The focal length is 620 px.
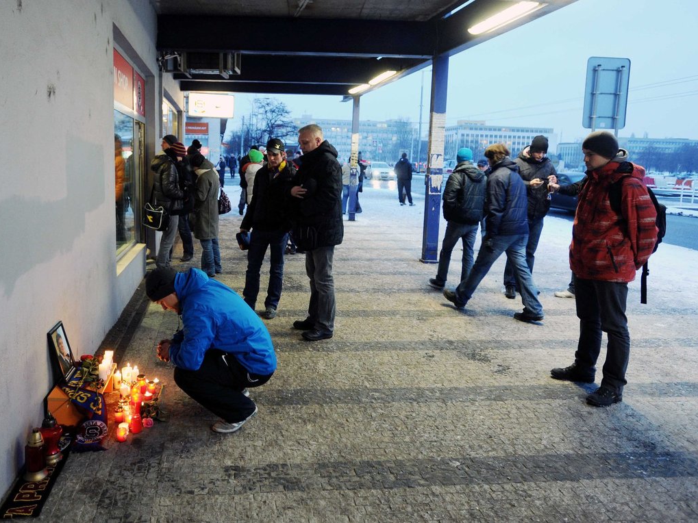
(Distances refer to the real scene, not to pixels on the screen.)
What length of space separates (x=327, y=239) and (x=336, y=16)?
502 centimetres

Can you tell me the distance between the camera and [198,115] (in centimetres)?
2038

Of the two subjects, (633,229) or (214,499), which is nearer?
(214,499)

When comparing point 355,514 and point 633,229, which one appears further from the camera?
point 633,229

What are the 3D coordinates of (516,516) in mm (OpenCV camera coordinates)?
(844, 1284, 3143)

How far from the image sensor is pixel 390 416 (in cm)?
432

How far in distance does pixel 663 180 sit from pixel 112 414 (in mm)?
37059

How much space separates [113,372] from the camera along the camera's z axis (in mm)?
4570

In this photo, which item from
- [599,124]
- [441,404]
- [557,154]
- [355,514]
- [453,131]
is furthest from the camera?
[453,131]

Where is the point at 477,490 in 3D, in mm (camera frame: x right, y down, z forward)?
(698, 1241, 3382)

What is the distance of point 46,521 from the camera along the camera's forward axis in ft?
9.67

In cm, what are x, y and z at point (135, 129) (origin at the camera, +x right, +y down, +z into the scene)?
(-304, -187, 885)

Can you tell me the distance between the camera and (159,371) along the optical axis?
5.02 m

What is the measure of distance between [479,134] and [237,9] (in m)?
72.1

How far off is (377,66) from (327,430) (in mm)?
10551

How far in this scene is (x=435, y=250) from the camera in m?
10.6

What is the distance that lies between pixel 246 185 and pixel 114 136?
562 centimetres

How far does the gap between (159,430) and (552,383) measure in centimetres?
306

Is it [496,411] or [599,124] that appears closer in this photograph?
[496,411]

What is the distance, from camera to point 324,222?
5.73 meters

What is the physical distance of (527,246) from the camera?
7.97 meters

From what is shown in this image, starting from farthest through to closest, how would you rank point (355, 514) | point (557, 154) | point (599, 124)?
point (557, 154) > point (599, 124) > point (355, 514)

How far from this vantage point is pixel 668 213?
73.4 feet
